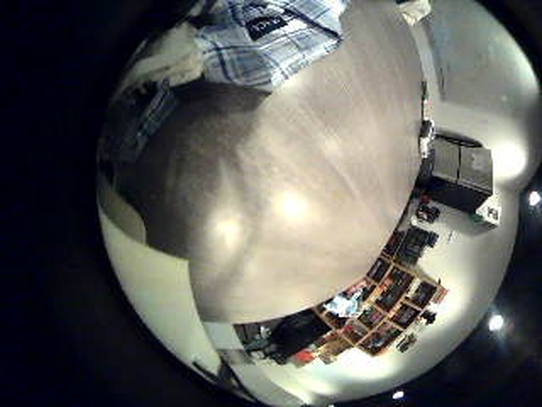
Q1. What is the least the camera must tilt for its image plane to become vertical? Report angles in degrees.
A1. 59 degrees

